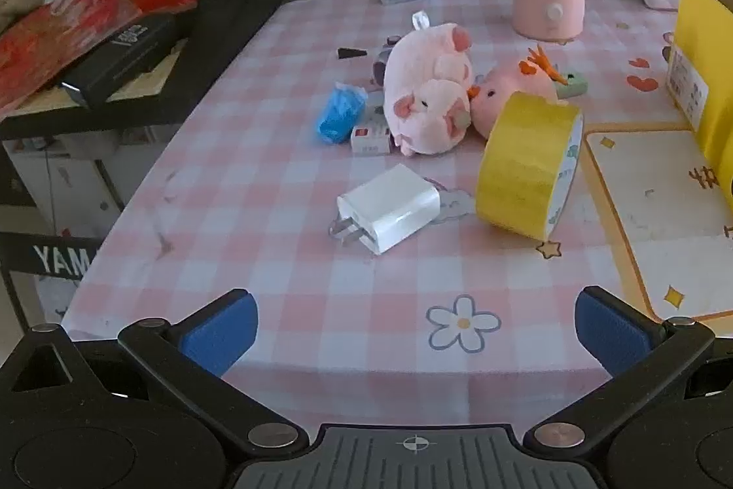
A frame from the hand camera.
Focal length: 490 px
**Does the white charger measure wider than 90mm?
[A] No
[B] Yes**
[A]

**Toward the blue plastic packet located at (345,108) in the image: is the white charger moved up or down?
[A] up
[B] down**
[A]

